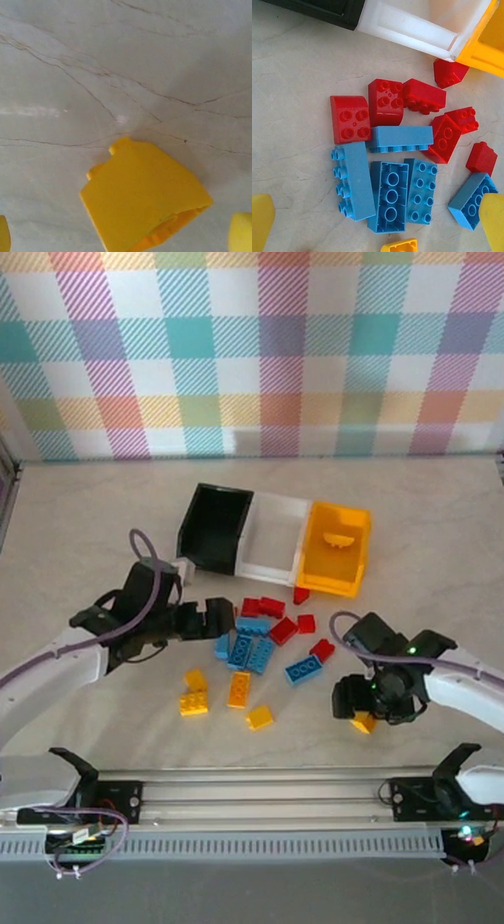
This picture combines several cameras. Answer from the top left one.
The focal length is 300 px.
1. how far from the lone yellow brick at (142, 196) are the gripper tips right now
Distance is 1.3 cm.
